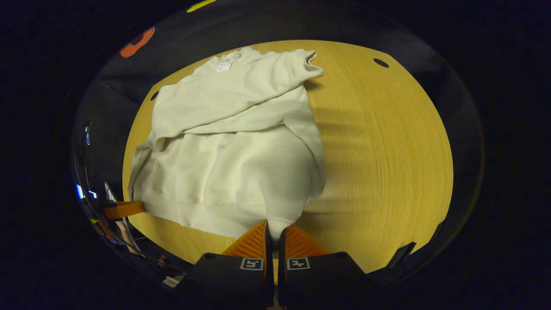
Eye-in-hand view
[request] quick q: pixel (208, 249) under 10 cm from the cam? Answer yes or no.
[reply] no
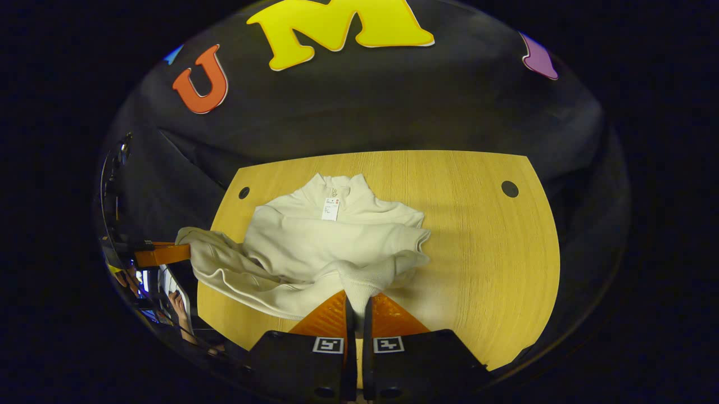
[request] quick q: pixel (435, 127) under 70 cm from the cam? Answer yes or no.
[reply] yes
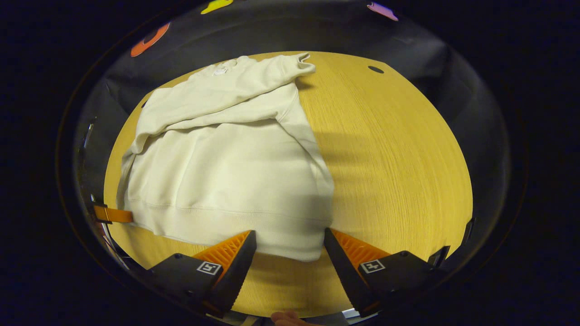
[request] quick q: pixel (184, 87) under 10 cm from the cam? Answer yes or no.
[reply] no
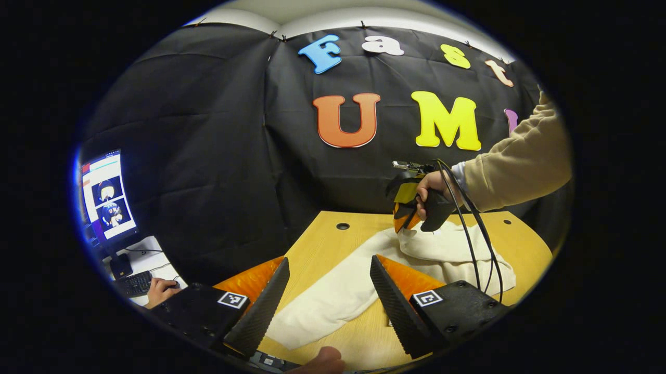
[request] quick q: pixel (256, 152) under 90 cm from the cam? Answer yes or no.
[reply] yes
